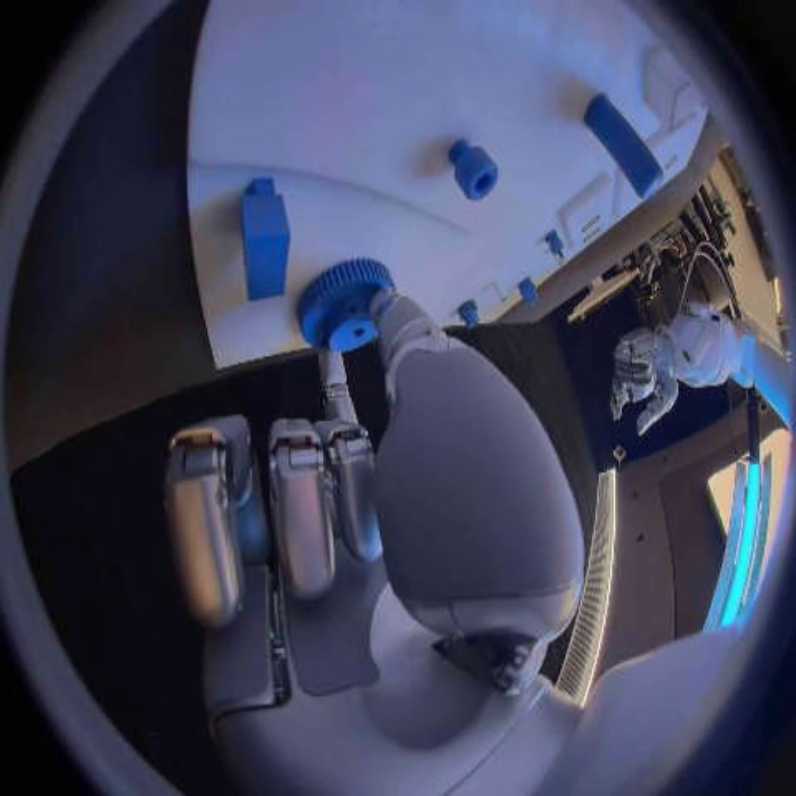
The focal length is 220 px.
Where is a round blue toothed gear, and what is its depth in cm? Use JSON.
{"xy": [332, 310], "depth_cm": 11.3}
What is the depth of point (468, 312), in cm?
22.4
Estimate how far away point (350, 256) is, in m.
0.098
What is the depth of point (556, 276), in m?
0.281
